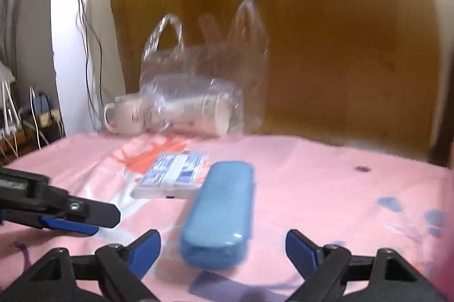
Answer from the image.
<question>Can you estimate how far the wooden board at pixel (328,59) is from the tissue pack at pixel (173,175)?</question>
<answer>34.1 centimeters.</answer>
<question>Before the grasp: does the case at pixel (219,212) fit within a 7 centimeters grip aperture?</question>
<answer>Yep.</answer>
<question>Which is closer to where the photo was taken from, the case at pixel (219,212) or the wooden board at pixel (328,59)?</question>
<answer>The case.</answer>
